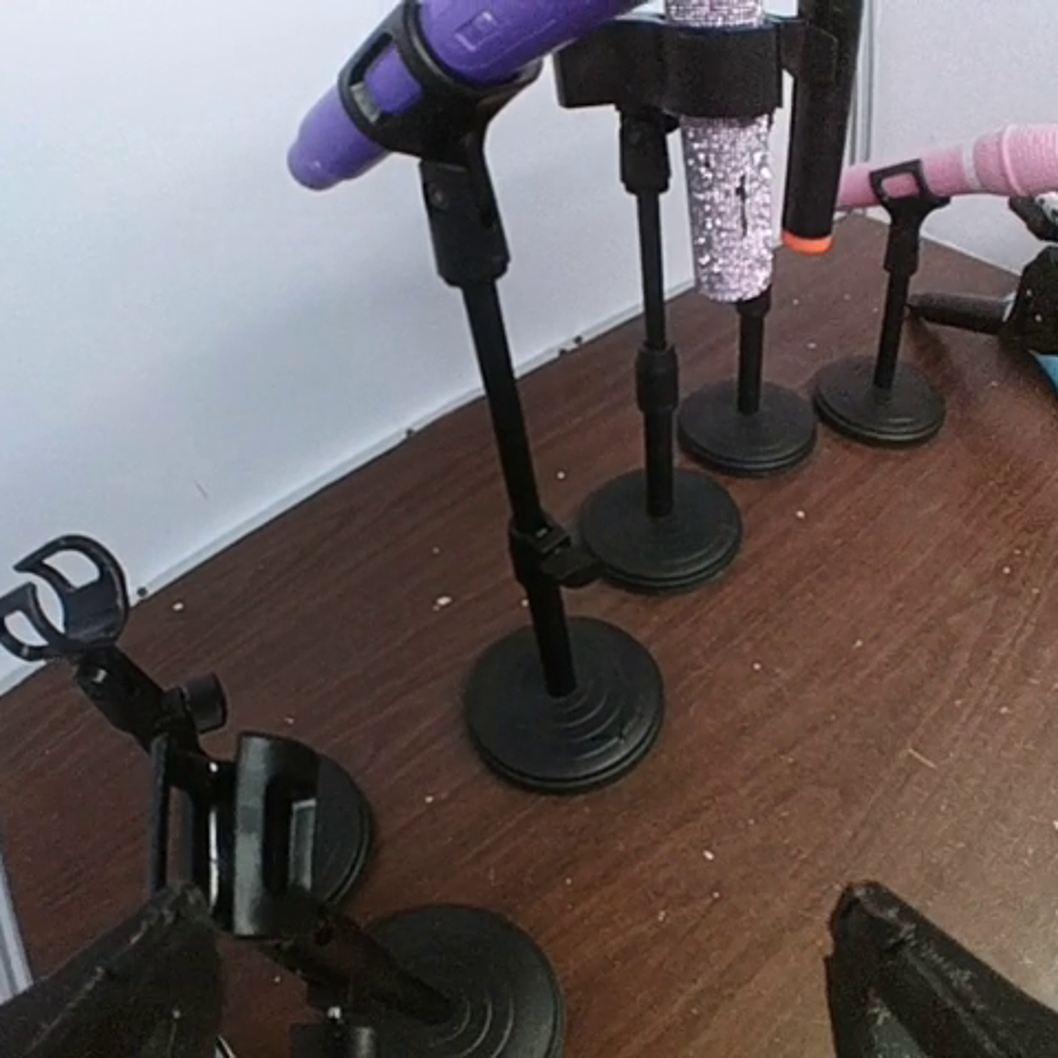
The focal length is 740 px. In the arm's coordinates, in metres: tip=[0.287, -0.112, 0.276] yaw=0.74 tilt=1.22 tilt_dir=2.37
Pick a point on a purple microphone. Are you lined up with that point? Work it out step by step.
Purple microphone: at (481, 42)
Spot straight below the gripper: below the image
Gap right in the image ≈ 0.004 m
Gap up in the image ≈ 0.160 m
Image right, in the arm's axes = (cos(yaw), sin(yaw)) = (cos(0.74), sin(0.74)) = (0.738, 0.674)
Image up, in the arm's axes = (-sin(yaw), cos(yaw)) = (-0.674, 0.738)
Move = gap right · image right + gap up · image up = 0.004 · (0.738, 0.674) + 0.160 · (-0.674, 0.738) = (-0.105, 0.121) m
Goal = tip + move = (0.287, -0.112) + (-0.105, 0.121) = (0.182, 0.009) m
Distance to move = √((-0.105)² + 0.121²) = 0.160 m
Lined up (within 0.02 m)? 0.160 ≥ 0.02, so no
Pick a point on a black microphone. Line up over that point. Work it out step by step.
Black microphone: at (823, 78)
Spot straight below the gripper: below the image
Gap right in the image ≈ 0.167 m
Gap up in the image ≈ 0.374 m
Image right, in the arm's axes = (cos(yaw), sin(yaw)) = (cos(0.74), sin(0.74)) = (0.738, 0.674)
Image up, in the arm's axes = (-sin(yaw), cos(yaw)) = (-0.674, 0.738)
Move = gap right · image right + gap up · image up = 0.167 · (0.738, 0.674) + 0.374 · (-0.674, 0.738) = (-0.129, 0.389) m
Goal = tip + move = (0.287, -0.112) + (-0.129, 0.389) = (0.158, 0.277) m
Distance to move = √((-0.129)² + 0.389²) = 0.410 m
Lined up to begin with (within 0.02 m)? 0.410 ≥ 0.02, so no
